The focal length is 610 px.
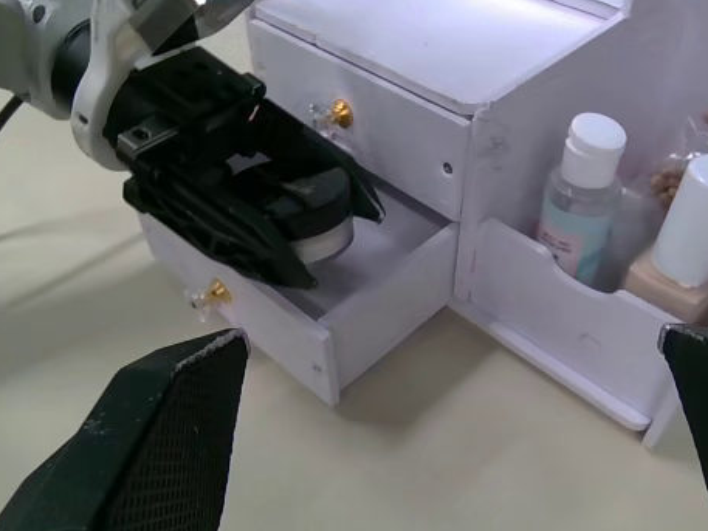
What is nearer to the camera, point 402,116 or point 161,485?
point 161,485

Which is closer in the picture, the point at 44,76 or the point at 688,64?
the point at 44,76

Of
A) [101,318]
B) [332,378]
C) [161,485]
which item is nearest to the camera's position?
[161,485]

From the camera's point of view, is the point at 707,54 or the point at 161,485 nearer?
the point at 161,485

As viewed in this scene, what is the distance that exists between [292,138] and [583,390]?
17.6 cm

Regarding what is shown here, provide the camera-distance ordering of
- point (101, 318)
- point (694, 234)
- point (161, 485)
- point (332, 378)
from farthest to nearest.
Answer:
1. point (101, 318)
2. point (332, 378)
3. point (694, 234)
4. point (161, 485)

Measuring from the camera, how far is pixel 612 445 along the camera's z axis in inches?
10.60

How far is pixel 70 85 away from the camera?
10.26 inches

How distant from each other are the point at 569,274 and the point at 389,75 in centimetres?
12.1

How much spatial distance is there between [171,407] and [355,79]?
0.787 ft

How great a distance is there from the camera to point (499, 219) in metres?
0.294

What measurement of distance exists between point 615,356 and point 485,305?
0.073 m

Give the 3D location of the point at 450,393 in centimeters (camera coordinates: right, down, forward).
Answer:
(4.7, 6.2, 29.3)

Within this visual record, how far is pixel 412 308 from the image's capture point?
11.60 inches

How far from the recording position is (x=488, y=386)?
0.970ft

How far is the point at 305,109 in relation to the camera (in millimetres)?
331

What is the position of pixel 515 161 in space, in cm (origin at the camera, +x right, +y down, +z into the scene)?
(7.4, -4.8, 27.9)

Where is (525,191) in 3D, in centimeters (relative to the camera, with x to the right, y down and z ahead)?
(8.5, -3.7, 29.8)

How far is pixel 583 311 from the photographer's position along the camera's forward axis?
26.1 cm

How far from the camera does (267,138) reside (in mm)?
277

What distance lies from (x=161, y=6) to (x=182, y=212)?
73 millimetres

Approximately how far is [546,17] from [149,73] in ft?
0.645

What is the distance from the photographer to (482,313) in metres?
0.313
